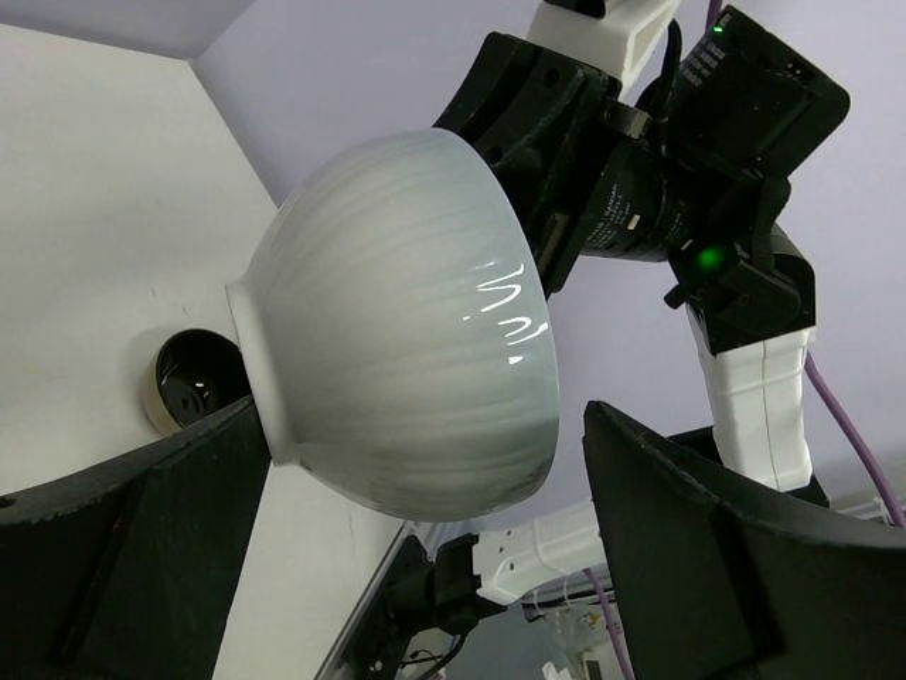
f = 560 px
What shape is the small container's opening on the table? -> Its opening is round.
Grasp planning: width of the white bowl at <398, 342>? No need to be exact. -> 71 mm
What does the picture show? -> It shows a robot arm holding a pale bowl on its side over a white table, seen from between another gripper's dark fingers.
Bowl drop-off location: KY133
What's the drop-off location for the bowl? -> The bowl's drop-off location is KY133.
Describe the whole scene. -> A pale, glossy bowl is held tilted above a white table by a black gripper on a black and white robot arm. A small container with a dark inside sits on the table behind it. The dark fingers of the camera's own gripper show at the lower left and right, with a plain pale wall in the background.
